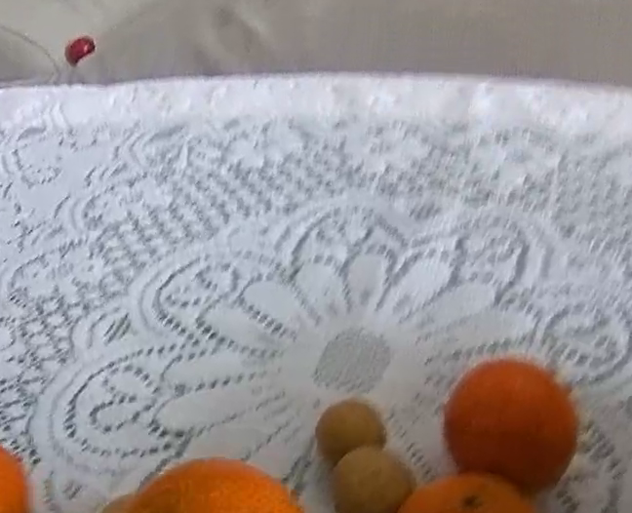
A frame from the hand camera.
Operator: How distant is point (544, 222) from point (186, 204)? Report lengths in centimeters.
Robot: roughly 19.5 centimeters
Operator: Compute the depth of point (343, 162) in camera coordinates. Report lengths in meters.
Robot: roughly 0.419 meters
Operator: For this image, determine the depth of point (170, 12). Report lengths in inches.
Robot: roughly 29.8 inches
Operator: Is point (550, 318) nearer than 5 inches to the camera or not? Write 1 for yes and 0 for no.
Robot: 0
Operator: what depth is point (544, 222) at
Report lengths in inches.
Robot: roughly 13.4 inches
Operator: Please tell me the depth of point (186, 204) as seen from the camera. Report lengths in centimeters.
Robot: roughly 41.0 centimeters
